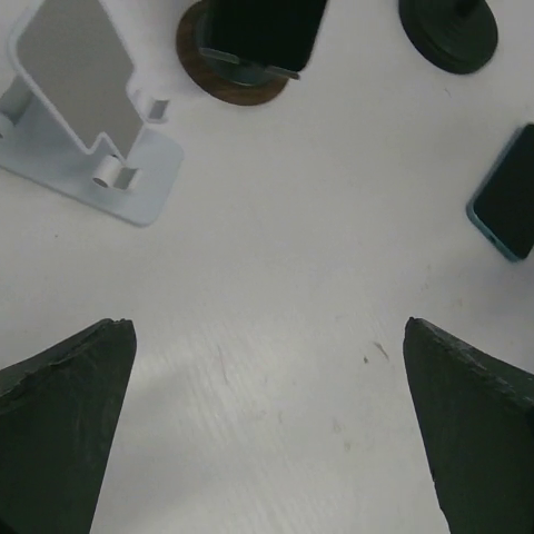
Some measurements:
Prompt: How far to go forward till I'm level with the phone at <514, 200>? Give it in cm.
Response: About 24.7 centimetres.

Prompt: Should the TCP slide left or right to align with the phone at <514, 200>?
Response: Right.

